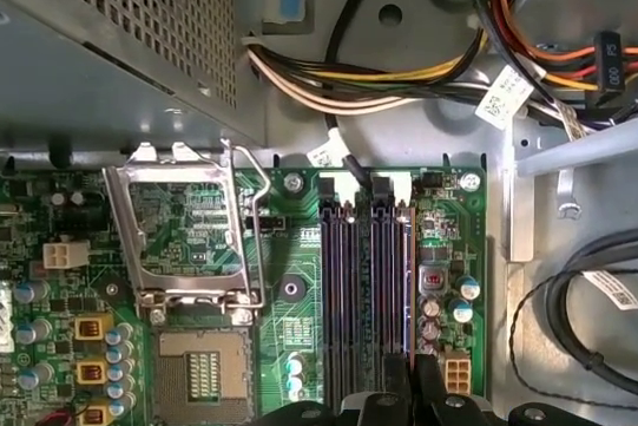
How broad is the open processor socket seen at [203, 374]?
~3.8 cm.
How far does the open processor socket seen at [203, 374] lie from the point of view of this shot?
~19.3 cm.
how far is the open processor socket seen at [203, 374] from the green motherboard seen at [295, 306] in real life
~4.8 cm.
